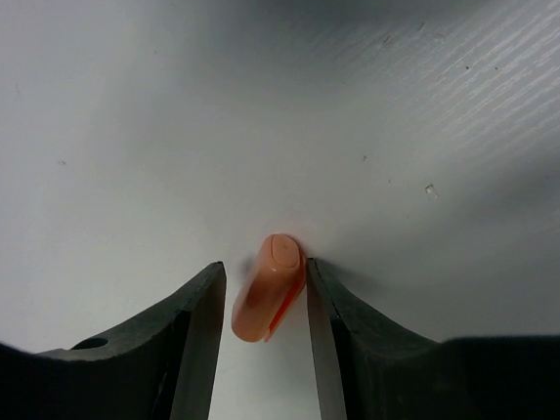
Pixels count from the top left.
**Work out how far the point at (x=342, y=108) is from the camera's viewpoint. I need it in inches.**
~5 in

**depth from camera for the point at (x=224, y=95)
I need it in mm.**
~145 mm

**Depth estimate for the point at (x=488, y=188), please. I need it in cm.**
~12 cm

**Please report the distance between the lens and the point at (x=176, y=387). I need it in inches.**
~3 in

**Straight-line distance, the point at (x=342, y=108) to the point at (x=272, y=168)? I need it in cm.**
~3 cm

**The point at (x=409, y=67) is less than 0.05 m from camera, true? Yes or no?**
no

